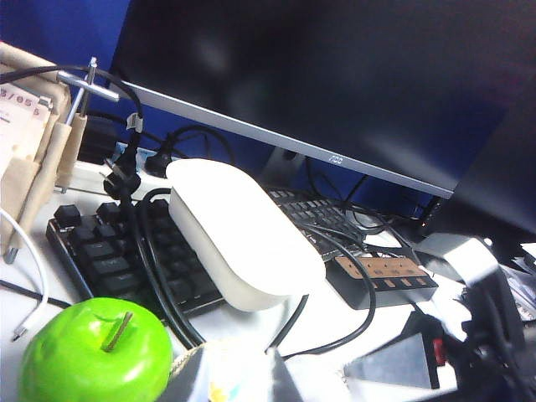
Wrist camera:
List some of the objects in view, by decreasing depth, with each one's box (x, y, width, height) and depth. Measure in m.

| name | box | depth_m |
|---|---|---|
| black keyboard | [266, 189, 97, 72] | 0.573 |
| black computer monitor | [112, 0, 424, 198] | 0.546 |
| black cable | [171, 125, 65, 41] | 0.504 |
| black cable | [86, 110, 103, 48] | 0.458 |
| black cable | [267, 295, 42, 53] | 0.375 |
| black keyboard | [46, 199, 178, 119] | 0.316 |
| black cable | [0, 280, 71, 29] | 0.291 |
| black cable | [0, 64, 143, 54] | 0.281 |
| white cable | [0, 208, 49, 133] | 0.273 |
| black cable | [482, 289, 54, 113] | 0.248 |
| green apple | [18, 298, 155, 104] | 0.204 |

